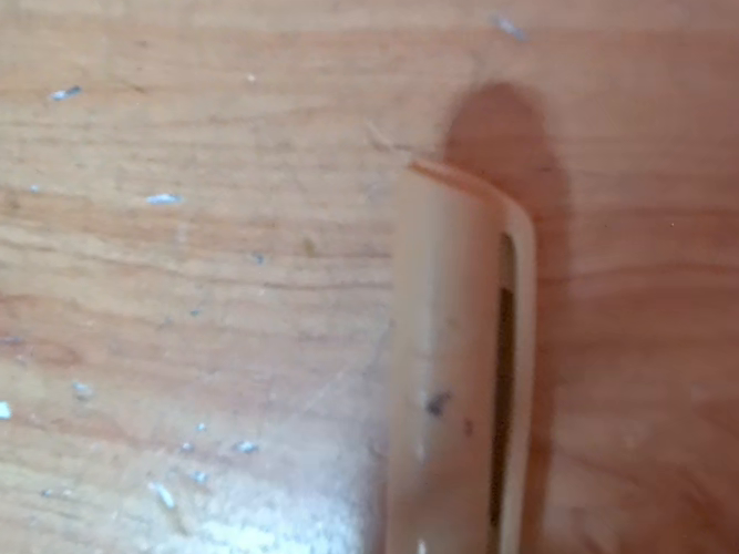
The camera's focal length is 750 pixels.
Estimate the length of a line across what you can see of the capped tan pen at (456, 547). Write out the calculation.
Real size ≈ 1.9 cm
Opposite edges: (383, 544), (521, 550)
Apparent size = √((521 - 383)² + (550 - 544)²) = 138 px
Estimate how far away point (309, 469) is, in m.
0.11
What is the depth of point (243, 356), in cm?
11.0
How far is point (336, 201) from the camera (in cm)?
10.2
